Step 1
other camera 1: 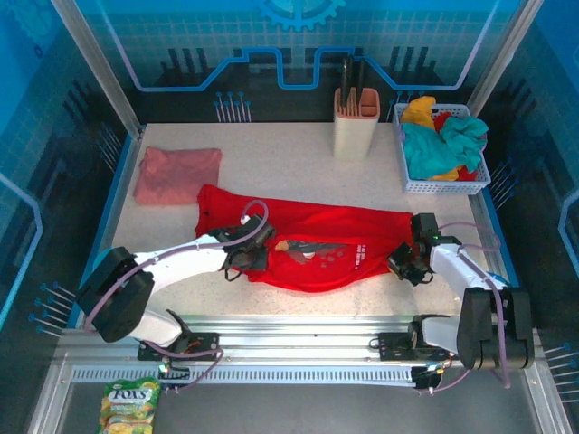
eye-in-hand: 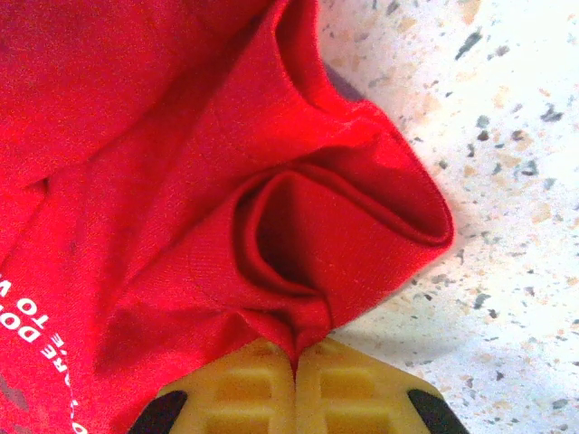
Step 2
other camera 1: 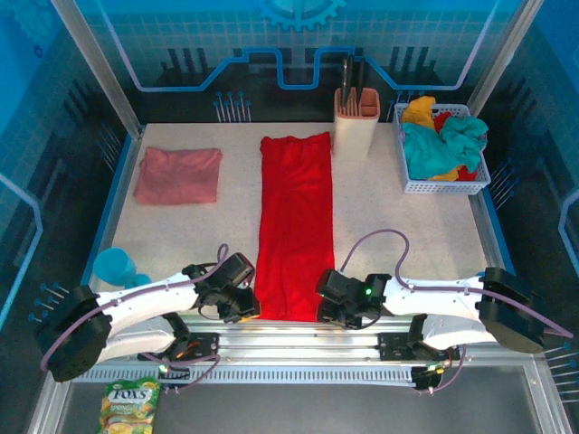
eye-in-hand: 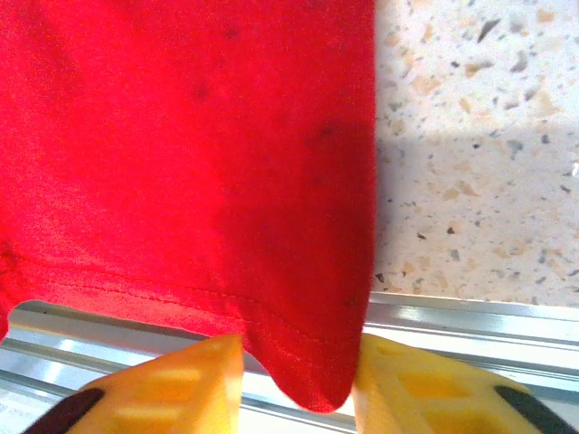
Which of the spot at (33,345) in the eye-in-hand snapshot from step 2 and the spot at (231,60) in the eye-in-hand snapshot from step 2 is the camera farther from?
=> spot at (33,345) in the eye-in-hand snapshot from step 2
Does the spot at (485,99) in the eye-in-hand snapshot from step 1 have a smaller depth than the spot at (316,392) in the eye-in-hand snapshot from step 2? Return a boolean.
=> true
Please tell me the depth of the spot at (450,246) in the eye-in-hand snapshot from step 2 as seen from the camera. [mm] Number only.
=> 71
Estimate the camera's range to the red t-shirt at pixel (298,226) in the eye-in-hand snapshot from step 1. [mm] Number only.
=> 78
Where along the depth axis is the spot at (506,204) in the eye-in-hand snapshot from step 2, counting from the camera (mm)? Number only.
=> 63
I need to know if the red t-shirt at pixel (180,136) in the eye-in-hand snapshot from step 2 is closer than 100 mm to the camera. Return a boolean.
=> true
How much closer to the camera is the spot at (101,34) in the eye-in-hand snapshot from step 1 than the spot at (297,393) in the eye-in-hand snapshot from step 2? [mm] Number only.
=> 22
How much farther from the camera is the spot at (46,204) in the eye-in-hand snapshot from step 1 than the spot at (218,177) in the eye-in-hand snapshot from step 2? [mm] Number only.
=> 24
